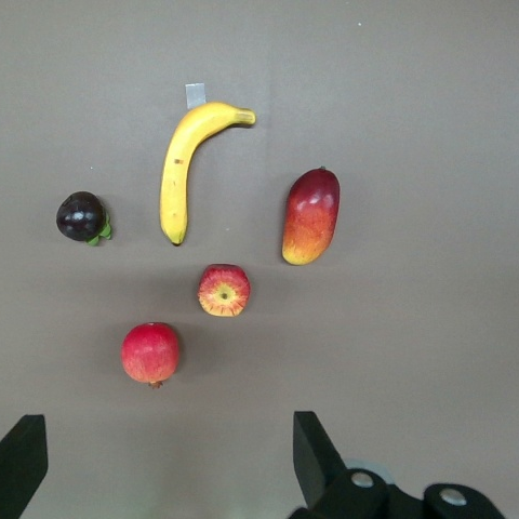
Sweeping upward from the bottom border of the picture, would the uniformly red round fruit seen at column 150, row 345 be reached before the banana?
yes
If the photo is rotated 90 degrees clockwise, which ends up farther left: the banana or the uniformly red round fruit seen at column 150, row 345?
the uniformly red round fruit
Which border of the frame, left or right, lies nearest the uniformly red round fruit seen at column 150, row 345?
left
